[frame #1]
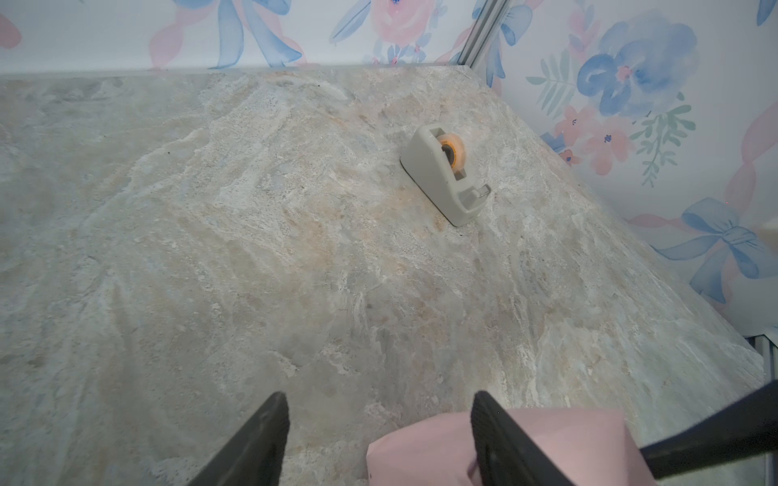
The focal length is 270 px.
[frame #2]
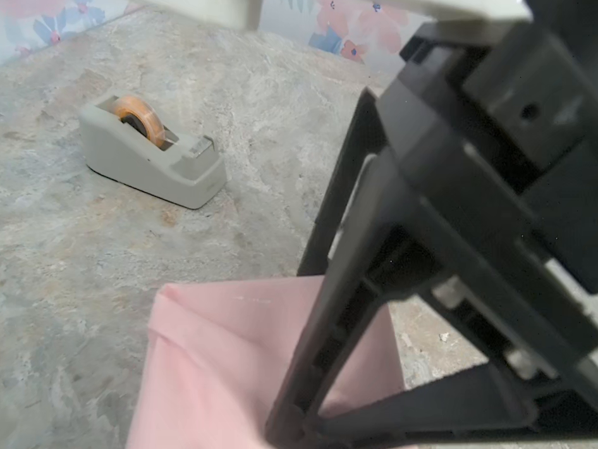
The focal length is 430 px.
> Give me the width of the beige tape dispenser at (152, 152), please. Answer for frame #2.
Best guess: 2.2 in.
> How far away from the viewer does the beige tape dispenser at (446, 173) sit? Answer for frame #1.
About 12.7 in.
